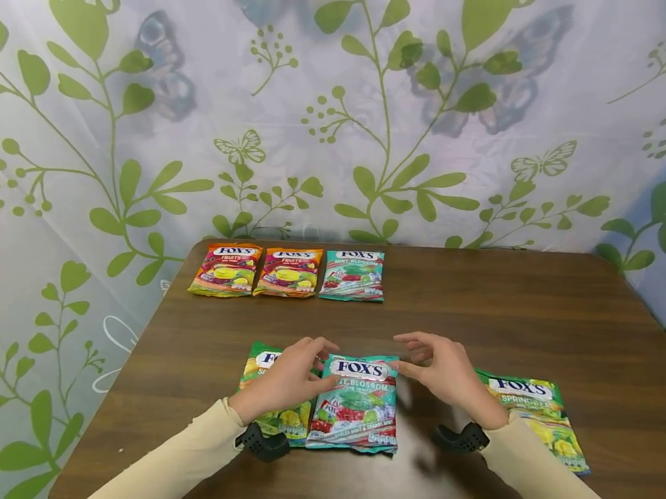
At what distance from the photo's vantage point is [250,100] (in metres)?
0.608

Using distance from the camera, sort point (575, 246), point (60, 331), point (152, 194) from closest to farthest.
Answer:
point (60, 331), point (152, 194), point (575, 246)

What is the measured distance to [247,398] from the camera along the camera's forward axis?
0.392 metres

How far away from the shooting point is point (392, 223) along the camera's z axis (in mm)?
780

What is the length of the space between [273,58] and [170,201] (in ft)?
1.357

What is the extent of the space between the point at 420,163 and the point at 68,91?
61.7 cm

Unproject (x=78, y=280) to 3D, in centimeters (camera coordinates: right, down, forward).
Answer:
(-44.9, 6.1, 57.7)

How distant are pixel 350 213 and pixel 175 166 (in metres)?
0.406

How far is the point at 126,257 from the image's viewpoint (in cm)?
69.2

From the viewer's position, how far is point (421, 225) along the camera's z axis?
0.760 meters

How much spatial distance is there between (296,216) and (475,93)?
48.9 cm

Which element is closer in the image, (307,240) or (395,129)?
(395,129)

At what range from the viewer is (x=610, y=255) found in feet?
2.588

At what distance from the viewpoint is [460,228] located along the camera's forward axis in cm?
75.0

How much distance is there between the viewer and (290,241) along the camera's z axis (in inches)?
36.17

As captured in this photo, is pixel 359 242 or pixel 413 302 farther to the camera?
pixel 359 242

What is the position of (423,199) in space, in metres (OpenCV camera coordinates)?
(0.198, -0.121, 0.712)

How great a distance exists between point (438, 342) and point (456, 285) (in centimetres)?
28.2

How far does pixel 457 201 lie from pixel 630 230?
16.05 inches

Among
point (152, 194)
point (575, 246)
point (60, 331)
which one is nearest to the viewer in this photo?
point (60, 331)

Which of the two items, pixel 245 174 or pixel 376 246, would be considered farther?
pixel 376 246

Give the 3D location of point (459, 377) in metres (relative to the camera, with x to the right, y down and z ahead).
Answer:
(0.161, 0.181, 0.411)

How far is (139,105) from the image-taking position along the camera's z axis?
0.589 m
